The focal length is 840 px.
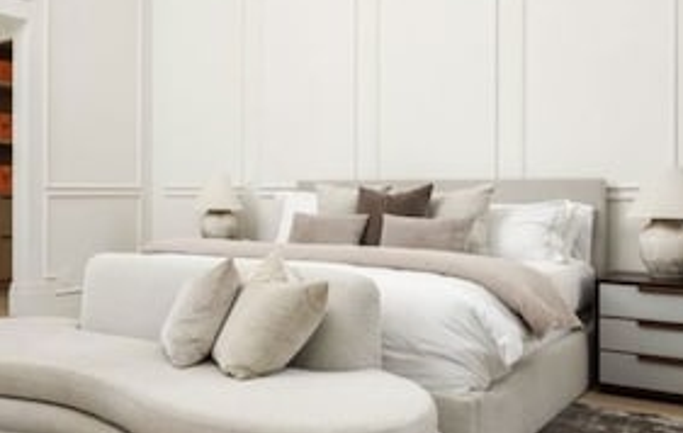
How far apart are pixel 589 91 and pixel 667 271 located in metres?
1.06

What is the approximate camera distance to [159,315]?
336 cm

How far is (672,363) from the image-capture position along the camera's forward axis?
422 centimetres

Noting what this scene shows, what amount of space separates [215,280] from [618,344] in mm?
2268

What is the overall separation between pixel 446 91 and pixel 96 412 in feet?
10.5

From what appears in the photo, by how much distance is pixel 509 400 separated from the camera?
3258mm

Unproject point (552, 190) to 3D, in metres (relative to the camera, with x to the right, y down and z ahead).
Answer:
(1.11, -0.15, 4.78)

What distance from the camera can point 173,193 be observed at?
645 centimetres

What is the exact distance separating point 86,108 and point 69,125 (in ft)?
0.68

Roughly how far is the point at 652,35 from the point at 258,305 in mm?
2960

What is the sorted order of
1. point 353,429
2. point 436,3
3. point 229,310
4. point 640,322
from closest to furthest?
1. point 353,429
2. point 229,310
3. point 640,322
4. point 436,3

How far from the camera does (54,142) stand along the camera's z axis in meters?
5.75

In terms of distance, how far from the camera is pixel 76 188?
5.93 m

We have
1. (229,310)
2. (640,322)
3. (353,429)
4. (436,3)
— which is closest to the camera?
(353,429)

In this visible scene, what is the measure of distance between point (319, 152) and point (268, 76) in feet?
2.26

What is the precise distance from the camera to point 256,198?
5994 millimetres

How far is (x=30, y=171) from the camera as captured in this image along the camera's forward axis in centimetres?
561

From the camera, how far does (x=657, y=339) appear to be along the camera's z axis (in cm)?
423

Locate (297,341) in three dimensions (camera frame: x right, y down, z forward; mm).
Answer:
(-146, 382, 2700)

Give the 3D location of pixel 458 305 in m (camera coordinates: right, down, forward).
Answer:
(0.39, 0.30, 3.08)

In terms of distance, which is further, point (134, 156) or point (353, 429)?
point (134, 156)

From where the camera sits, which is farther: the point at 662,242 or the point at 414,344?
the point at 662,242

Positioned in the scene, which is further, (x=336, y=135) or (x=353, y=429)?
(x=336, y=135)
